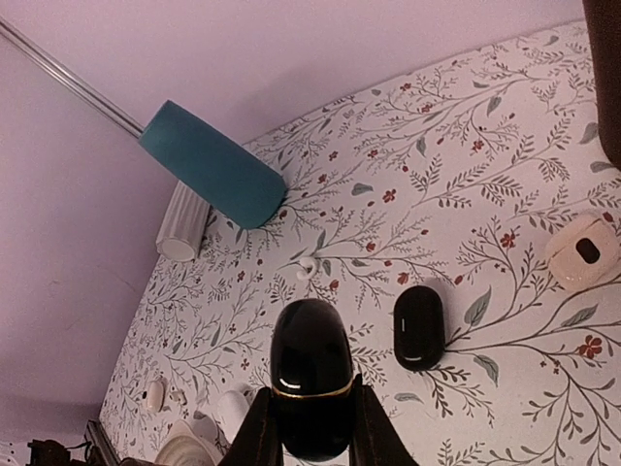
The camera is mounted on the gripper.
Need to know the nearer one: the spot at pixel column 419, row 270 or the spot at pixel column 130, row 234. spot at pixel column 419, row 270
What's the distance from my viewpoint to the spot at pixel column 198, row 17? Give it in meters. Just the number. 0.449
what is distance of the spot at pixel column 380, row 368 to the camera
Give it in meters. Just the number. 0.248
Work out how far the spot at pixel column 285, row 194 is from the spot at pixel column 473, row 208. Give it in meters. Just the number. 0.288
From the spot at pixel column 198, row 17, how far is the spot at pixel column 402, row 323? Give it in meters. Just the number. 0.539
